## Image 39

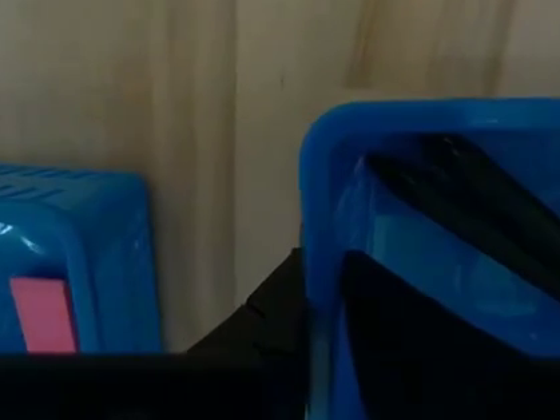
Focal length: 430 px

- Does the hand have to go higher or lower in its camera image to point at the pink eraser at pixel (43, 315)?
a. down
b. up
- a
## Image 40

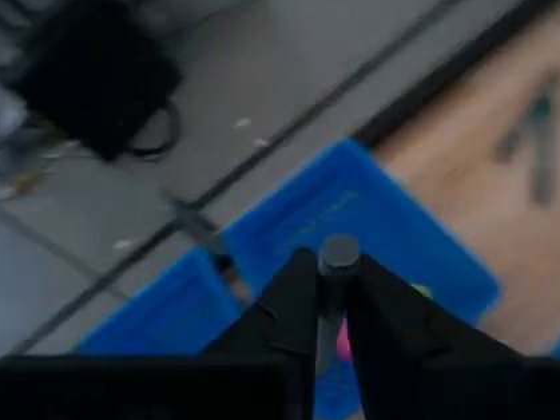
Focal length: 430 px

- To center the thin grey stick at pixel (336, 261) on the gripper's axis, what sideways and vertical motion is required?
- left by 0.002 meters and up by 0.013 meters
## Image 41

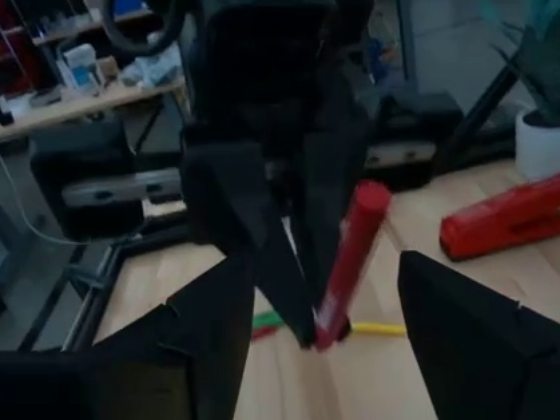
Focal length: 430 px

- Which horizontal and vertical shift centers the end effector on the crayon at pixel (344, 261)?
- right by 0.002 meters and up by 0.005 meters
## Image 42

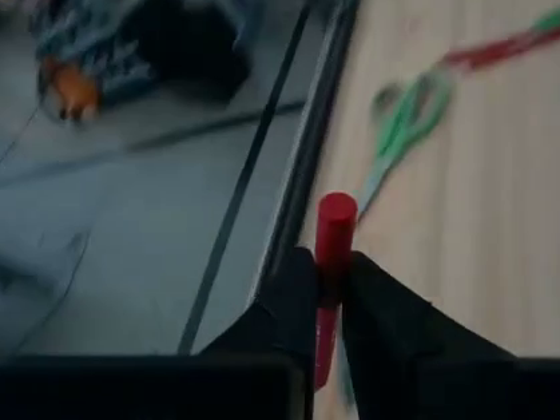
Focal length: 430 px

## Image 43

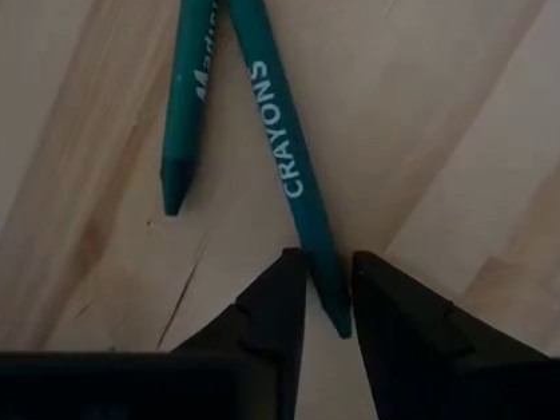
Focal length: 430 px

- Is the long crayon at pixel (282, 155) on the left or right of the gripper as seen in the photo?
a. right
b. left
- b
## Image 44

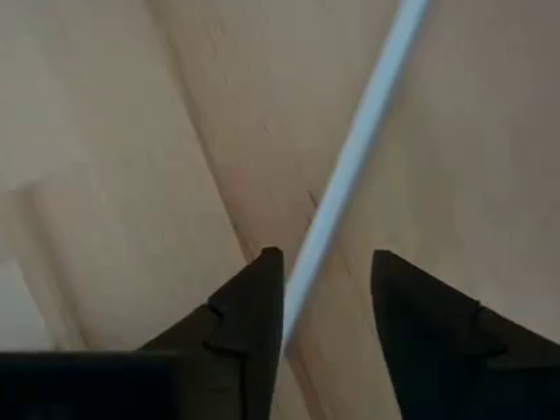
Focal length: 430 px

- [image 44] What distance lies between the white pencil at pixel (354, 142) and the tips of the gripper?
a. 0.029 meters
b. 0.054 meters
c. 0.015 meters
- b
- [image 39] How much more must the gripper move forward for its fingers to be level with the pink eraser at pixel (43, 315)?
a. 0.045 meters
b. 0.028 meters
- b
